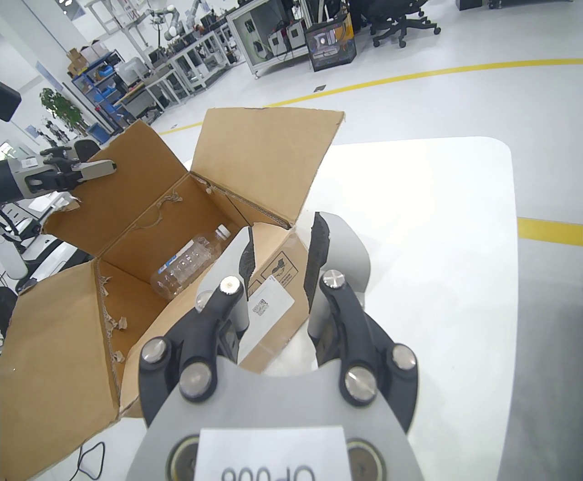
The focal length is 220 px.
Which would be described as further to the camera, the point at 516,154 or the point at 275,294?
the point at 516,154

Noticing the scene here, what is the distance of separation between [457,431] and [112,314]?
1.393 ft

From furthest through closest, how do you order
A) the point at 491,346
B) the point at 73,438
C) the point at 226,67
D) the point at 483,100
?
the point at 226,67 → the point at 483,100 → the point at 491,346 → the point at 73,438

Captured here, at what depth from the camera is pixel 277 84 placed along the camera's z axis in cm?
275.6

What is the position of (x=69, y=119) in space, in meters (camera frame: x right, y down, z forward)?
(-5.178, -2.683, 4.836)

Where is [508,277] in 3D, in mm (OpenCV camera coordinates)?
(273, 56, 247)

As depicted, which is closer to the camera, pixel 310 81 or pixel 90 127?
pixel 310 81

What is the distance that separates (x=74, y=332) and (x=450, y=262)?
0.479m

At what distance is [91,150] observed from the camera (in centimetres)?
36.5

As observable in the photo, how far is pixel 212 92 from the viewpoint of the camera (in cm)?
384.2

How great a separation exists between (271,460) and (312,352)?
0.280 m

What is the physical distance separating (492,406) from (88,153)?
65.1 cm

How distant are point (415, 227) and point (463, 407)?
23.1 cm

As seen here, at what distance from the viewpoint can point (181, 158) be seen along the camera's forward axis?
2630mm

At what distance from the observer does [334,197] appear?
44.2 cm

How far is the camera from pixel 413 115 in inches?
55.62

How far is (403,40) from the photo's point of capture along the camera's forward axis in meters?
2.067

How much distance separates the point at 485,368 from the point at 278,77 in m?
3.533

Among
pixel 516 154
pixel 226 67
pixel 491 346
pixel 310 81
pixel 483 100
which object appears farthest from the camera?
pixel 226 67

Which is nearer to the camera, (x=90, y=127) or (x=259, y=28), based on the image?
(x=259, y=28)

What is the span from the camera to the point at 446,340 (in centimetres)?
24.0

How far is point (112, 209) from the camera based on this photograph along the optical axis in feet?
1.163

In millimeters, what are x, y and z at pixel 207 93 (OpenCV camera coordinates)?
(-1455, -2574, 4004)
